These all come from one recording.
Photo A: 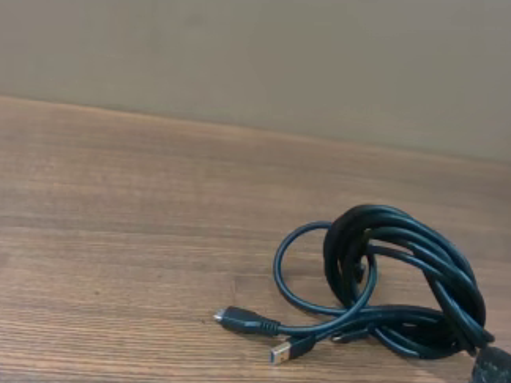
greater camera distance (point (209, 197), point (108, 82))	point (108, 82)
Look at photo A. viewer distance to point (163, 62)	583 millimetres
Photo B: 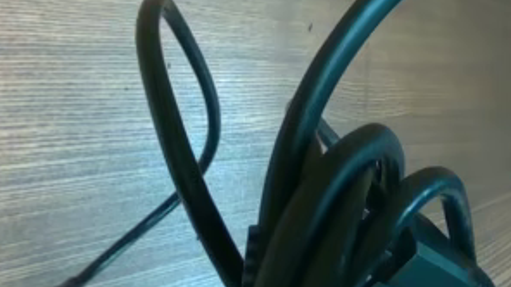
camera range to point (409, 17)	547 millimetres
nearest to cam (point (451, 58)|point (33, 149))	point (33, 149)
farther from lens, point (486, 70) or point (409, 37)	point (486, 70)
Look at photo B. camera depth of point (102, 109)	330 millimetres
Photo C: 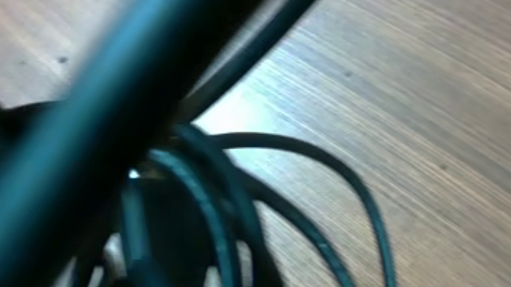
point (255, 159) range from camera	386 millimetres
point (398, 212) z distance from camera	345 millimetres
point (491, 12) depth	391 millimetres
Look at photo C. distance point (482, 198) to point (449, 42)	127 millimetres
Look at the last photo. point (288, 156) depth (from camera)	381 millimetres
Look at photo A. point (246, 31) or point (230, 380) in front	point (230, 380)
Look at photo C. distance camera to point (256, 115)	400 millimetres
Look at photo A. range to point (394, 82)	633 millimetres
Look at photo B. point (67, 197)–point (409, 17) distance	376 millimetres
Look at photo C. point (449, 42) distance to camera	389 millimetres
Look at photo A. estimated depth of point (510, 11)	603 millimetres
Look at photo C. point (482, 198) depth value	336 millimetres
